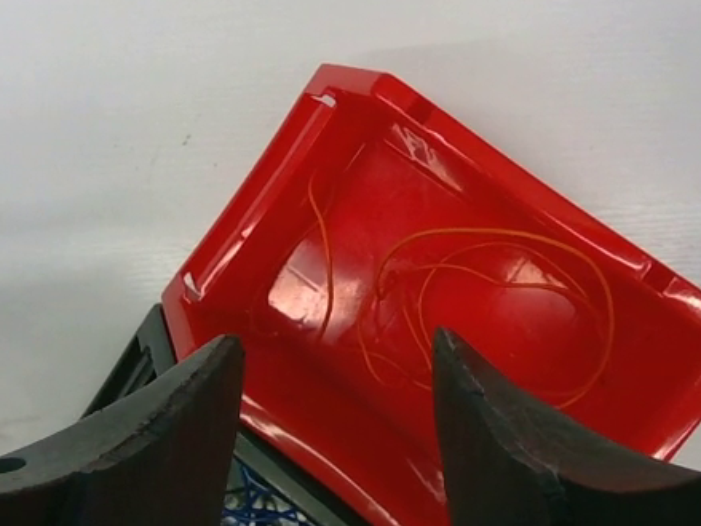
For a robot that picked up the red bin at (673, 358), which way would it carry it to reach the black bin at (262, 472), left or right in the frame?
left
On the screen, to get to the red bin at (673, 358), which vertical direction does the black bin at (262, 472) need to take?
up
